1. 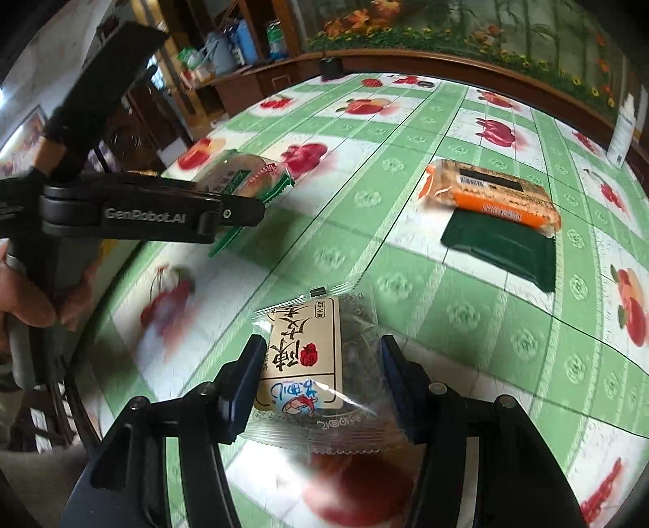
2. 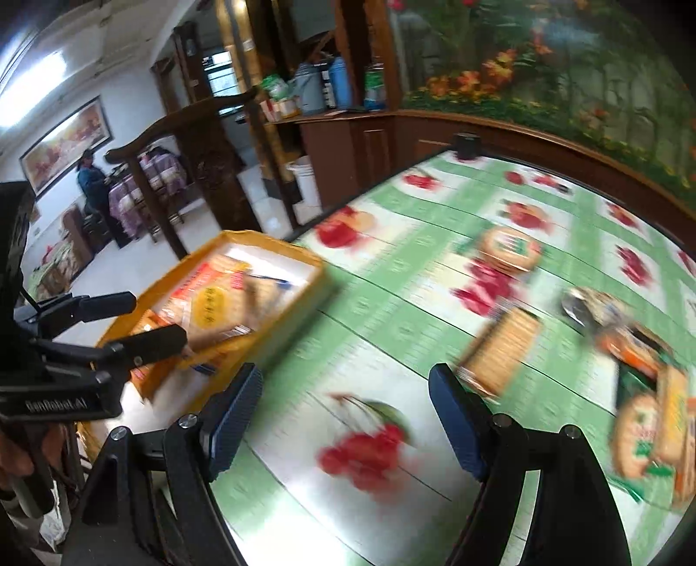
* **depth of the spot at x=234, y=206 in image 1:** 13.1 cm
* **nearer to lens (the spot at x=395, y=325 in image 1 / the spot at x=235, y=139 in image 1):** The spot at x=395, y=325 in image 1
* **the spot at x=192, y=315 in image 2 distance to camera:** 21.5 cm
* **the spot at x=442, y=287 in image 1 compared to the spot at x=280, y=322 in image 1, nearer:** The spot at x=280, y=322 in image 1
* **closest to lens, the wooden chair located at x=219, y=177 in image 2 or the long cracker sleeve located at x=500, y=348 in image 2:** The long cracker sleeve
